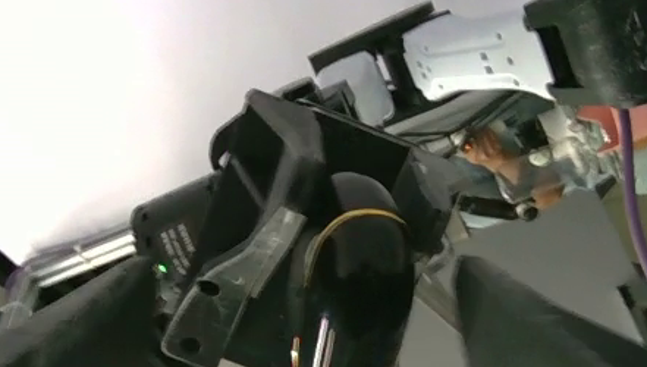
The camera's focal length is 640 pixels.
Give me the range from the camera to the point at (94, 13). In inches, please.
Its depth is about 26.9 in.

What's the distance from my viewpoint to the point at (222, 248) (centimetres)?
21.7 cm or so.

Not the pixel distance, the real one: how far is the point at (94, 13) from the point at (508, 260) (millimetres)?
Roughly 2129 mm.

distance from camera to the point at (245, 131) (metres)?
Around 0.206 m.

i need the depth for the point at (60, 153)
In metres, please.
0.813 m or so.

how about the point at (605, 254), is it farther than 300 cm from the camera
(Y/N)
N

